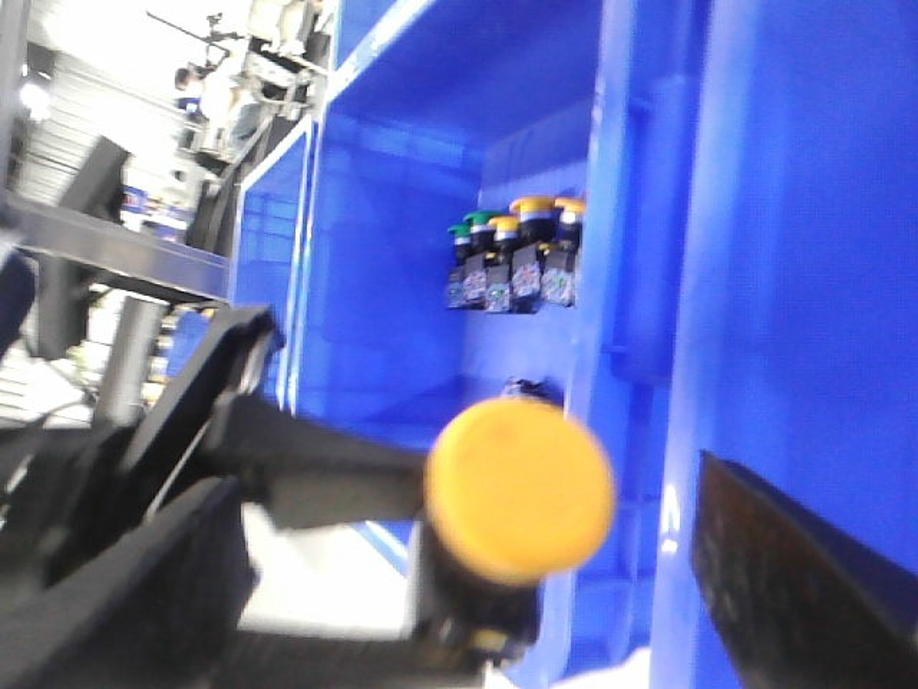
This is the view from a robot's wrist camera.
does the gripper need to shift left to line up with the yellow button @ [521, 484] no
What's the distance to the yellow button @ [521, 484] from the camera position? I need it in inches. around 5.5 inches
